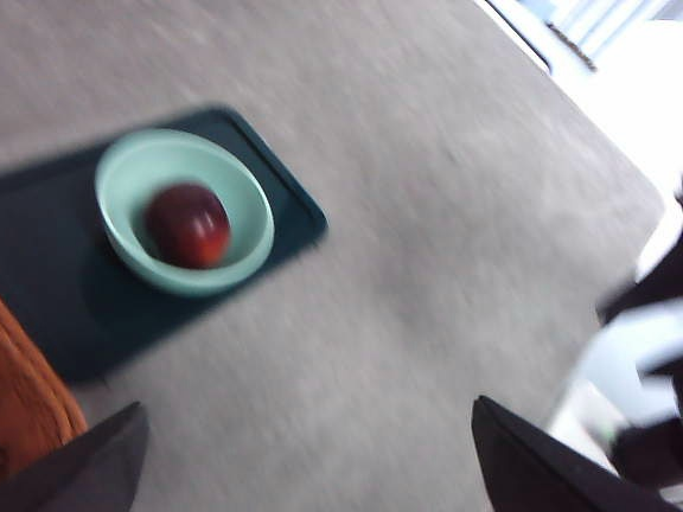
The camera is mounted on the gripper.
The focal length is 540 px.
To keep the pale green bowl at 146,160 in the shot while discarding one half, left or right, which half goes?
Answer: Right.
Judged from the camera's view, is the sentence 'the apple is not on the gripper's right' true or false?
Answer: True.
